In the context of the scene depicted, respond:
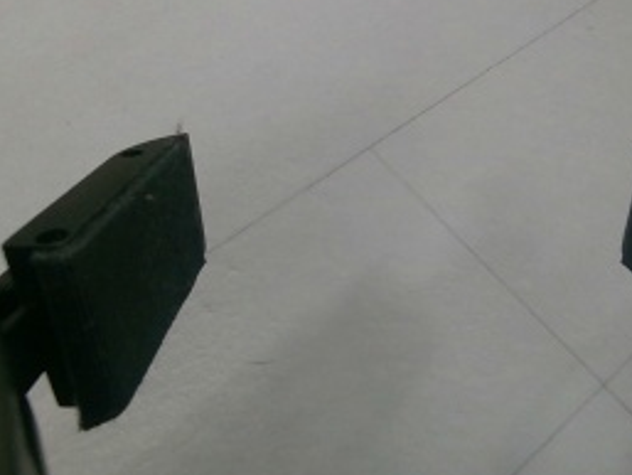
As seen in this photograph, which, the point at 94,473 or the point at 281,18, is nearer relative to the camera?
the point at 94,473

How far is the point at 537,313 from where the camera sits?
0.133 metres

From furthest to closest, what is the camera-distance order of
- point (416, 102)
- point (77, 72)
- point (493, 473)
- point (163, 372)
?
point (77, 72) > point (416, 102) > point (163, 372) > point (493, 473)

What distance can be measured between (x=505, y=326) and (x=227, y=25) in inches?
5.52

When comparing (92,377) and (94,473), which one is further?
(94,473)

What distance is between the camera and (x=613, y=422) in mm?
120

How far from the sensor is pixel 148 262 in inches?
3.44

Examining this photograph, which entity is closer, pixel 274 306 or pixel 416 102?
pixel 274 306

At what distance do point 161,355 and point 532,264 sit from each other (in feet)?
0.327

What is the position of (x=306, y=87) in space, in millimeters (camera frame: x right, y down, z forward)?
(-3, -50, 176)

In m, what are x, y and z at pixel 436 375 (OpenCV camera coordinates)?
(0.030, 0.034, 0.130)

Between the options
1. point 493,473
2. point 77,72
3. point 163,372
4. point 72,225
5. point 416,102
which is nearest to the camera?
point 72,225

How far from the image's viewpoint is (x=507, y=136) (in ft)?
0.519

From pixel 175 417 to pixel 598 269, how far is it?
0.114 meters

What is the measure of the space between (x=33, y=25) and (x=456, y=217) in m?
0.168

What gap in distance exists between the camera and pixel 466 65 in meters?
0.173

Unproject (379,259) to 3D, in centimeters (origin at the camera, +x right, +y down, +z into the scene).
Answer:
(1.8, 0.6, 14.5)

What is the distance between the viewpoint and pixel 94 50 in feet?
0.635

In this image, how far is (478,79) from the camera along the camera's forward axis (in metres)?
0.170

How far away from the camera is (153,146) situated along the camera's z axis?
3.71 inches

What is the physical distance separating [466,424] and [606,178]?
83 millimetres

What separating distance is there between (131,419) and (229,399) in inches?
0.93

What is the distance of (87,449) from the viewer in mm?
133
